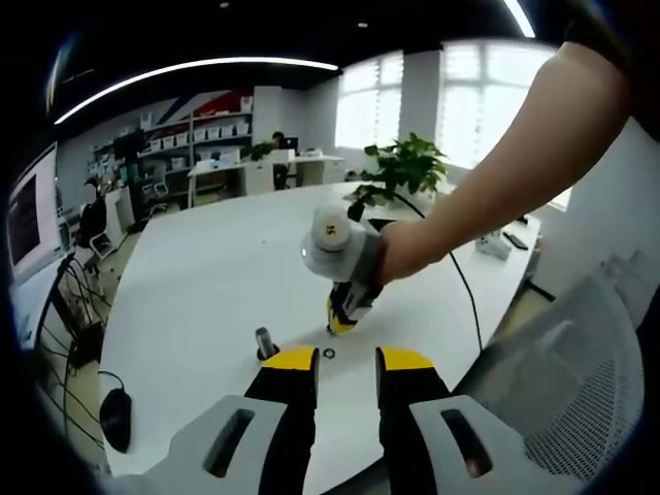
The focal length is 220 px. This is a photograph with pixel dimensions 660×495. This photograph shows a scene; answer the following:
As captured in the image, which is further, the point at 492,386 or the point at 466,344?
the point at 492,386

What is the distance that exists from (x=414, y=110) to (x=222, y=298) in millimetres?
3052

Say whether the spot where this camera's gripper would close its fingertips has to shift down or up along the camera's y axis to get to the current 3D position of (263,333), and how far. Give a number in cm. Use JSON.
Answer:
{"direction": "down", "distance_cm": 5.3}

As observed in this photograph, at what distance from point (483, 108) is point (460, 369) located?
264.3 cm

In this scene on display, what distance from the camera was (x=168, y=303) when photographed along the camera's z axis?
1.124 feet

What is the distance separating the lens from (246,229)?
2.225 ft

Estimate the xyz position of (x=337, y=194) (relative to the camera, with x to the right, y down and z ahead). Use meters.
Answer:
(-0.035, -0.304, 1.131)

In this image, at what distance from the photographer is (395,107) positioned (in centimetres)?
280.0

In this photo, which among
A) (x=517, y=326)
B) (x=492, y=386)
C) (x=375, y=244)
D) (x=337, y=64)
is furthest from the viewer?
(x=337, y=64)

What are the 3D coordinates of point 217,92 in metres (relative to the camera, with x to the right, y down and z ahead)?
(-3.076, -3.853, 3.533)

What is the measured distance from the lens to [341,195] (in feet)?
3.675

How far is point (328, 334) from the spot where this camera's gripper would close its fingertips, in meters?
0.230

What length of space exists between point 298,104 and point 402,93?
11.344ft

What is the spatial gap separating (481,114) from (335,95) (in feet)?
10.693

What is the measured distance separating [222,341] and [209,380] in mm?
75

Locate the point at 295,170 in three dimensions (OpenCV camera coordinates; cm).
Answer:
(-98.4, -163.3, 411.2)

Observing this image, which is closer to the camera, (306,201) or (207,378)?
(207,378)

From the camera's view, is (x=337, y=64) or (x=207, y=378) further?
(x=337, y=64)

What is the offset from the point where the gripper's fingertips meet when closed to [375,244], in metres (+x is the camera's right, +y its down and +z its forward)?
(0.036, -0.058, 0.105)

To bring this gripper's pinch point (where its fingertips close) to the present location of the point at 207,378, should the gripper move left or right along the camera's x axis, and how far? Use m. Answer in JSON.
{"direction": "left", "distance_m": 0.195}

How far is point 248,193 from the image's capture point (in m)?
2.743

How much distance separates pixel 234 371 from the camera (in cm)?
25.3

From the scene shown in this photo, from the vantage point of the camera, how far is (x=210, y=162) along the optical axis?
2.532 meters

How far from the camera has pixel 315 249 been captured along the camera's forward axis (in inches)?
8.43

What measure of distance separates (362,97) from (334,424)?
4325 mm

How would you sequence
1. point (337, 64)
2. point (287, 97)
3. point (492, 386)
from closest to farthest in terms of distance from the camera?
point (492, 386) < point (337, 64) < point (287, 97)

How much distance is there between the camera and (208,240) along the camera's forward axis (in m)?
0.595
